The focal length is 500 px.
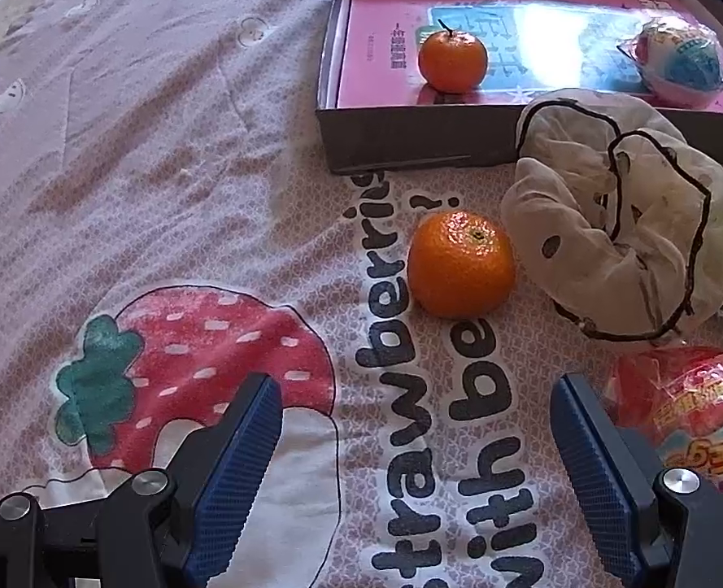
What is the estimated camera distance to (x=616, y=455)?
0.264ft

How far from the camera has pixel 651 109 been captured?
0.17 m

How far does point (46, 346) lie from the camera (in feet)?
0.62

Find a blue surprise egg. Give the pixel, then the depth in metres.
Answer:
(682, 65), 0.204 metres

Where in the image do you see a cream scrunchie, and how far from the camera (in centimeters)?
(624,223), 16.2 centimeters

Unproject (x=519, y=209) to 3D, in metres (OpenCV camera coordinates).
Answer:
(0.056, -0.030, 0.172)

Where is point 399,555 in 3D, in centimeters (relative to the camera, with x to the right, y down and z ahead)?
(1.0, 8.3, 14.4)

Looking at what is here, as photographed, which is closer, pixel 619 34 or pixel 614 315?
pixel 614 315

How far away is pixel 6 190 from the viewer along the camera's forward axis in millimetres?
249

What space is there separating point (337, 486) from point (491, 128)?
16.5 centimetres

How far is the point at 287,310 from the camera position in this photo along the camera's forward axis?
7.53 inches

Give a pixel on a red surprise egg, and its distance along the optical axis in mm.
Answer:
(699,422), 113 mm

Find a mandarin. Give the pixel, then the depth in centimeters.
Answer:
(452, 61), 24.0 centimeters

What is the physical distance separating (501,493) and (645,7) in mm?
379

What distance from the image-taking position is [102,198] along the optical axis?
24.1 centimetres

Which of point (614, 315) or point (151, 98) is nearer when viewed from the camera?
point (614, 315)

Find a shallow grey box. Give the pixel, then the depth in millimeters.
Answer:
[429,138], 221 millimeters

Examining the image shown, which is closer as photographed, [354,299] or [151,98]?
[354,299]

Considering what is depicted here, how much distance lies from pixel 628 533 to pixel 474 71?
0.24m

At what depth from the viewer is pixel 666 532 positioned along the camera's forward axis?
0.209 ft

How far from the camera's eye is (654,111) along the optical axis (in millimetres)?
173

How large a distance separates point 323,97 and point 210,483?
0.643 feet
